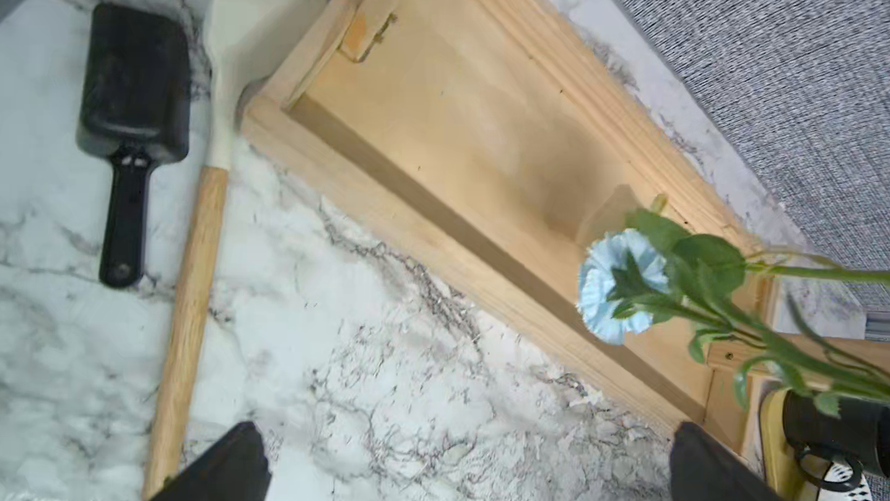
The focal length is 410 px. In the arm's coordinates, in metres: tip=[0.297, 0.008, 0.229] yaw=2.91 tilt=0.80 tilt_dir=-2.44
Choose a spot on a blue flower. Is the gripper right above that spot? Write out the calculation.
Blue flower: pixel (608, 251)
Where the gripper would land: (293, 331)
Gap right in the picture ≈ 0.180 m
Gap up in the picture ≈ 0.048 m
Picture right, in the arm's axes = (cos(yaw), sin(yaw)) = (cos(2.91), sin(2.91)) = (-0.973, 0.230)
Picture up, in the arm's axes = (-sin(yaw), cos(yaw)) = (-0.230, -0.973)
Move = gap right · picture right + gap up · picture up = 0.180 · (-0.973, 0.230) + 0.048 · (-0.230, -0.973) = (-0.186, -0.005) m
Target = tip + move = (0.297, 0.008) + (-0.186, -0.005) = (0.111, 0.003) m
Length of the move = √((-0.186)² + (-0.005)²) = 0.186 m
Lined up (within 0.02 m)? 0.186 ≥ 0.02, so no
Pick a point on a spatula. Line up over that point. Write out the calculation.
Spatula: pixel (266, 5)
Where the gripper would land: (293, 331)
Gap right in the picture ≈ -0.030 m
Gap up in the picture ≈ 0.192 m
Picture right, in the arm's axes = (cos(yaw), sin(yaw)) = (cos(2.91), sin(2.91)) = (-0.973, 0.230)
Picture up, in the arm's axes = (-sin(yaw), cos(yaw)) = (-0.230, -0.973)
Move = gap right · picture right + gap up · picture up = -0.030 · (-0.973, 0.230) + 0.192 · (-0.230, -0.973) = (-0.015, -0.194) m
Target = tip + move = (0.297, 0.008) + (-0.015, -0.194) = (0.282, -0.186) m
Length of the move = √((-0.015)² + (-0.194)²) = 0.195 m
Lined up to begin with (within 0.02 m)? 0.195 ≥ 0.02, so no
